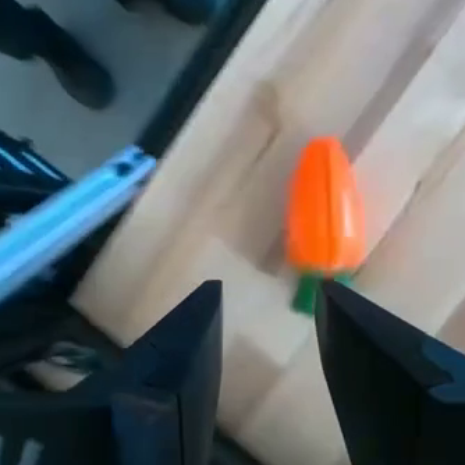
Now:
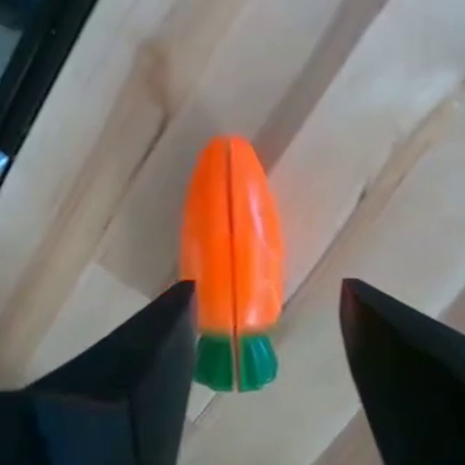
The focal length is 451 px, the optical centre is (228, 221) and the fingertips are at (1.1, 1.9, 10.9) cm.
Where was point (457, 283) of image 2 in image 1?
out of view
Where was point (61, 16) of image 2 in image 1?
[206, 64]
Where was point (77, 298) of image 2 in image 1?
[199, 263]
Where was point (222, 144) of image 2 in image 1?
[321, 142]
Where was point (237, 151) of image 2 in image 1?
[332, 144]
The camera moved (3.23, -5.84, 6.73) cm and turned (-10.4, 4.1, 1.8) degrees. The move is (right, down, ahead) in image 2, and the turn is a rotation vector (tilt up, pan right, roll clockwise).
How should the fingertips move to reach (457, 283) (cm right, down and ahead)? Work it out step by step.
Match in image 1: out of view, so can't triangulate
Estimated depth ≈ 18.1 cm
Right of the camera = (x - centre x) · depth / focal length = (457 - 228) · 18.1 / 451 = 9.2 cm
Down from the camera = (y - centre y) · depth / focal length = (283 - 221) · 18.1 / 451 = 2.5 cm
From the fingertips = (right, down, depth) - fingertips = (9.2, 2.5, 18.1) - (1.1, 1.9, 10.9) = (8.1, 0.6, 7.2) cm
Would closing now pinch that exact spot? no
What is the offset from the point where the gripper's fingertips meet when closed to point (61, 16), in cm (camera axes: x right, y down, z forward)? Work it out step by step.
Match in image 1: (206, 64)
Lens distortion: small
Corrected for the turn = (206, 64) rotated by (10.4, -4.1, -1.8) degrees = (163, -35)
Disparity in x = 163 - 61 = 102 px
Pixels from centre = 163 - 228 = -65 px
Depth = (focal length · move right - pixels from centre · move ahead) / disparity = (451 · 3.23 - (-65) · 6.73) / 102 = (1456.73 - (-437.45)) / 102 = 1894.18 / 102 = 18.6 cm
Right of the camera ≈ -7.0 cm
Down from the camera ≈ -8.6 cm
From the fingertips = (right, down, depth) - fingertips = (-7.0, -8.6, 18.6) - (1.1, 1.9, 10.9) = (-8.1, -10.5, 7.7) cm
Would closing now pinch that exact spot? no
